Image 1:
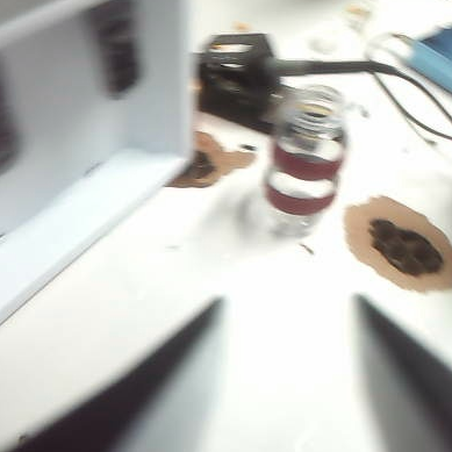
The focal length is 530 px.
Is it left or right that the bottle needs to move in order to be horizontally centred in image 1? Left
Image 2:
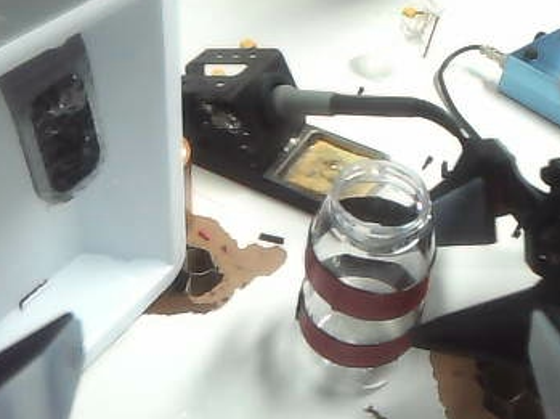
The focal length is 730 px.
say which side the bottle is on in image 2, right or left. Right
